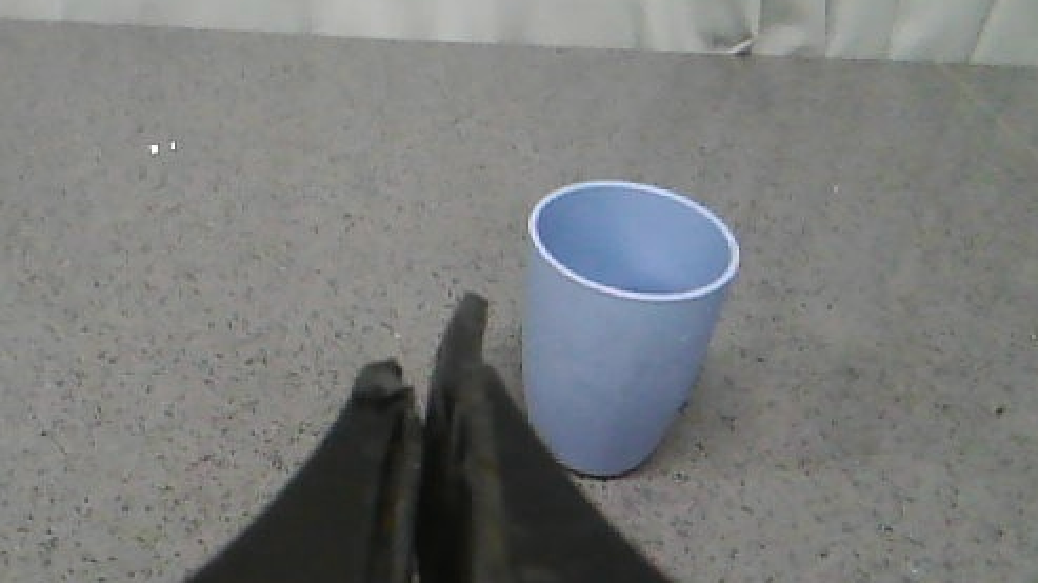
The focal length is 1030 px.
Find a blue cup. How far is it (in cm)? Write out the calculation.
Pixel: (632, 266)
Edges: (620, 472), (637, 184)
Size in pixels = sqrt((637 - 620)^2 + (472 - 184)^2) = 289 px
Real size ≈ 11.8 cm
Depth = focal length * real size / size in pixels = 1030 * 11.8 / 289 = 42.1 cm
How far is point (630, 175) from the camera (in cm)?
64.0
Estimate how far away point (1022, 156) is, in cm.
69.7
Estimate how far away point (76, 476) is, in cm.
41.2
